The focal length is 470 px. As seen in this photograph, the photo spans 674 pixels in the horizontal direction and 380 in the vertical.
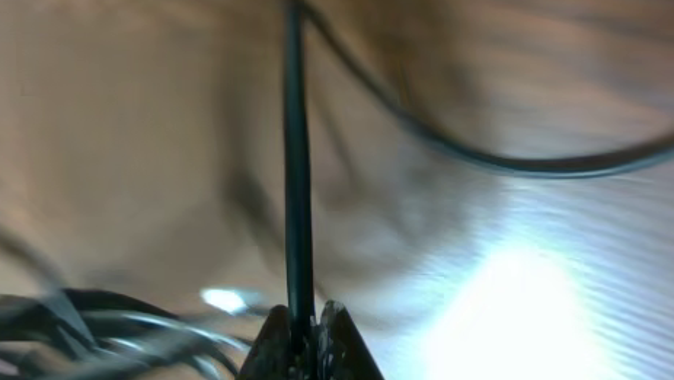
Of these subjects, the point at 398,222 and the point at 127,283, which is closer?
the point at 398,222

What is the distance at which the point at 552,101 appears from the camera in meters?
0.161

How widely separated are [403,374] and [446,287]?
2.03 inches

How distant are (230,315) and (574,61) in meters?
0.221

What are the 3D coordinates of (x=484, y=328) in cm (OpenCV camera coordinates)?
(5.8, 5.5, 19.3)

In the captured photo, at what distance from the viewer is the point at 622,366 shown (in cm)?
16.8

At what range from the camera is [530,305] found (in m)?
0.180

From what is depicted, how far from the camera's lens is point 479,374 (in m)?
0.199

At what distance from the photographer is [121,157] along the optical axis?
0.309m

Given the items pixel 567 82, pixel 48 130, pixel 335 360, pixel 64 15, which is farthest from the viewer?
pixel 48 130

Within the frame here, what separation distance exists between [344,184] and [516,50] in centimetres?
8.8

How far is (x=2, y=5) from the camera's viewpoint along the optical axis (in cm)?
35.9

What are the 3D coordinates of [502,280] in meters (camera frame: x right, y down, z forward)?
(0.062, 0.034, 0.184)

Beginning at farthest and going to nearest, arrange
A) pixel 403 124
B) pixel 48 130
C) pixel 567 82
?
pixel 48 130 → pixel 403 124 → pixel 567 82

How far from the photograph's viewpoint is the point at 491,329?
0.628 feet

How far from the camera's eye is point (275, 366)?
69 mm

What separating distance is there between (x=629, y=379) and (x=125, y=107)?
0.957 feet

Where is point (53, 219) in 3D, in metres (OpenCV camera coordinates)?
(-0.245, 0.025, 0.388)

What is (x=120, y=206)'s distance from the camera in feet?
1.061

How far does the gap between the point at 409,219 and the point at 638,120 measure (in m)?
0.086

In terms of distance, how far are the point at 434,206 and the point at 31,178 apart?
370mm

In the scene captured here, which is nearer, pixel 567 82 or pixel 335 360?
pixel 335 360
